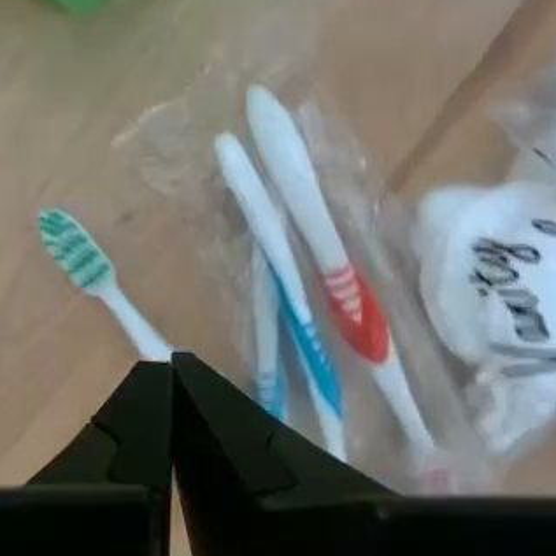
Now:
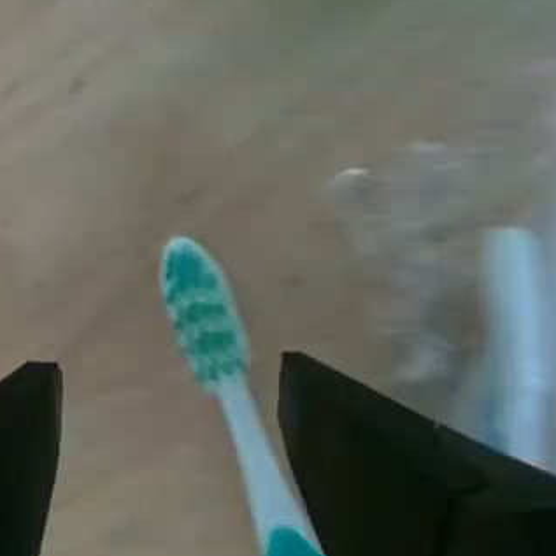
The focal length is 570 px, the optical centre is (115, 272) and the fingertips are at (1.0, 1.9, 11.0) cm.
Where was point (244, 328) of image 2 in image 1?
[102, 250]
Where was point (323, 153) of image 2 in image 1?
[106, 130]
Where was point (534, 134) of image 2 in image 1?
[212, 79]
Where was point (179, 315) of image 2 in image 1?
[58, 250]
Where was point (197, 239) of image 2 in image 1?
[55, 206]
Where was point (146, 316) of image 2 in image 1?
[40, 265]
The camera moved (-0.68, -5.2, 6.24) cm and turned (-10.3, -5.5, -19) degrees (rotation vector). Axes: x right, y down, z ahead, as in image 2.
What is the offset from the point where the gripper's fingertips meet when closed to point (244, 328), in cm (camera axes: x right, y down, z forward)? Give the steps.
In image 1: (102, 250)
Lens distortion: small
Corrected for the turn = (102, 250) rotated by (10.3, 5.5, 19) degrees = (182, 153)
Disparity in y = 153 - 328 = -175 px
Pixels from centre = 153 - 272 = -119 px
Depth = (focal length * move down - pixels from centre * move ahead) / disparity = (570 * (-5.2) - (-119) * 6.24) / (-175) = (-2964 - (-742.56)) / (-175) = -2221.44 / (-175) = 12.7 cm
Right of the camera = (x - centre x) * depth / focal length = (244 - 115) * 12.7 / 570 = 2.9 cm
Down from the camera = (y - centre y) * depth / focal length = (328 - 272) * 12.7 / 570 = 1.2 cm
Offset = (right, down, depth) - fingertips = (2.9, 1.2, 12.7) - (1.0, 1.9, 11.0) = (1.9, -0.7, 1.7) cm
Is that point where the fingertips would close? no
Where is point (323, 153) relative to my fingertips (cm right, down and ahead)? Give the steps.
In image 1: (106, 130)
Lens distortion: small
Corrected for the turn = (106, 130) rotated by (10.3, 5.5, 19) degrees = (229, 30)
Disparity in y = 30 - 153 = -123 px
Pixels from centre = 30 - 272 = -242 px
Depth = (focal length * move down - pixels from centre * move ahead) / disparity = (570 * (-5.2) - (-242) * 6.24) / (-123) = (-2964 - (-1510.08)) / (-123) = -1453.92 / (-123) = 11.8 cm
Right of the camera = (x - centre x) * depth / focal length = (323 - 115) * 11.8 / 570 = 4.3 cm
Down from the camera = (y - centre y) * depth / focal length = (153 - 272) * 11.8 / 570 = -2.5 cm
Offset = (right, down, depth) - fingertips = (4.3, -2.5, 11.8) - (1.0, 1.9, 11.0) = (3.3, -4.4, 0.8) cm
Is that point where the fingertips would close? no
